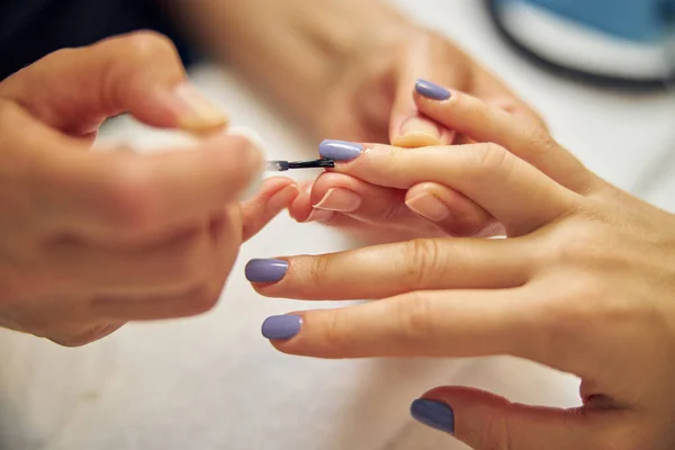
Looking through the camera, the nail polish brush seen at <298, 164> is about 247 mm away.
